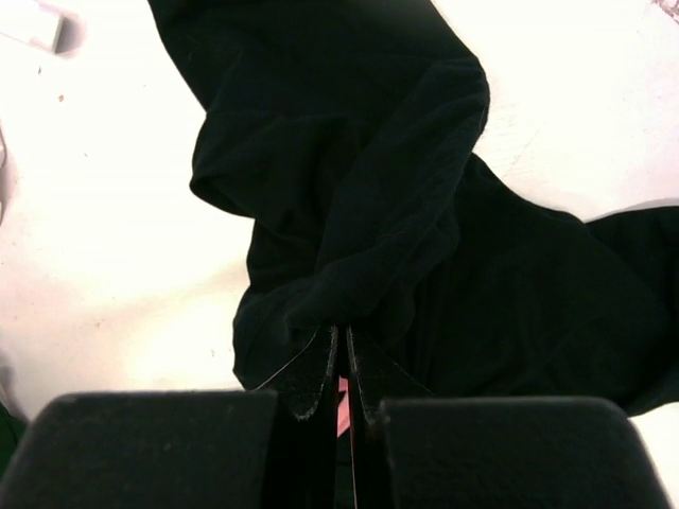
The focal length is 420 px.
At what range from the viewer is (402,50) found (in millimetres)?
276

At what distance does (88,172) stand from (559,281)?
365 millimetres

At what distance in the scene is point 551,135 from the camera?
285mm

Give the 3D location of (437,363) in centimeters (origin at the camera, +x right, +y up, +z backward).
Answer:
(6.4, -7.2, -29.5)

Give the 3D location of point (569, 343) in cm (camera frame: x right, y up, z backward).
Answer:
(15.2, -5.6, -28.5)

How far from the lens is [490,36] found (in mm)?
282

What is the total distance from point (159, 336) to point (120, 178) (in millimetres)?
130

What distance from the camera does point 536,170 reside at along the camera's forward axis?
0.947 ft

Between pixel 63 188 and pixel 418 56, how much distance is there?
0.965 feet

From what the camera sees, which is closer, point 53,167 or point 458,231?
point 458,231

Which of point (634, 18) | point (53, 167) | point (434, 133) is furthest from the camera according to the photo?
point (53, 167)

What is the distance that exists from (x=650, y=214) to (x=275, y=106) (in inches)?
10.18

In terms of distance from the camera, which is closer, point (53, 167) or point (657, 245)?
point (657, 245)

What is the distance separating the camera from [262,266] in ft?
0.95

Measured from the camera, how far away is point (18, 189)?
0.34 meters

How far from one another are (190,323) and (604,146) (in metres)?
0.33

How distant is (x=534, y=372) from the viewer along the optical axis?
288 mm

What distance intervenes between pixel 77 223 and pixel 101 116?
88 millimetres

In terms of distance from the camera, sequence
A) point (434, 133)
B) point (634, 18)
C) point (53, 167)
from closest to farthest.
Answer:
point (434, 133) → point (634, 18) → point (53, 167)

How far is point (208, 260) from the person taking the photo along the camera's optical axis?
0.33 metres

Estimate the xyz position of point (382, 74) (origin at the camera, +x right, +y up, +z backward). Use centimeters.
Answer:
(2.3, 12.4, -27.7)

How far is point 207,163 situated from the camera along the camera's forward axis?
26.0 cm

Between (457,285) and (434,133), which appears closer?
(434,133)
